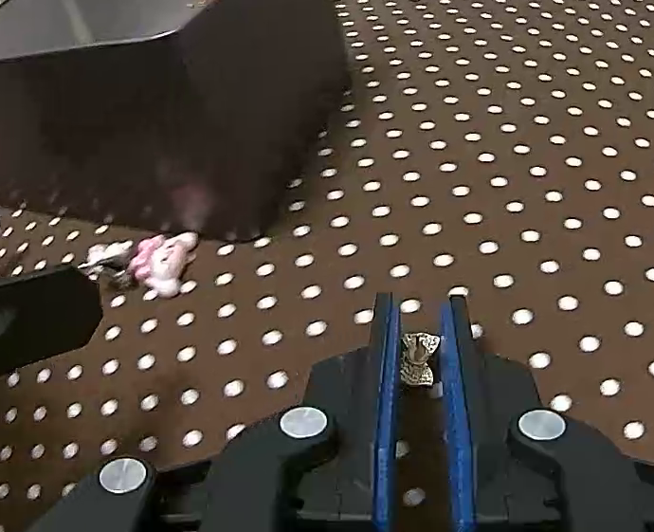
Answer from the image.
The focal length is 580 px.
Looking through the camera, the spot at x=624, y=170 is about 15 centimeters away.
Comparing the spot at x=472, y=187 and the spot at x=36, y=25, the more distant object is the spot at x=36, y=25.
The direct distance between the spot at x=577, y=310 and the spot at x=472, y=187 works out to 5 centimeters.
From the lens, the spot at x=505, y=273 is about 14 centimeters away.
The range from the camera to the spot at x=617, y=462 is 7 centimeters.
In camera coordinates, the spot at x=445, y=167 has a depth of 17 centimeters.
The spot at x=577, y=310 is at a depth of 13 centimeters.
